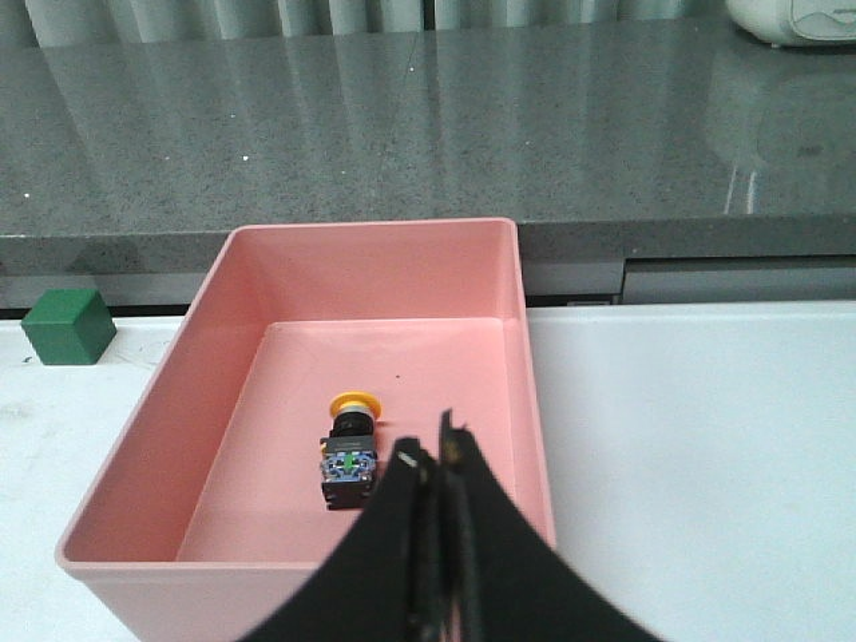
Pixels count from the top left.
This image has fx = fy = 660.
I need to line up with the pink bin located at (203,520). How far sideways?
15.0 centimeters to the left
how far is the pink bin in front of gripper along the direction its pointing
26.2 centimeters
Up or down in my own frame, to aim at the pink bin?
down
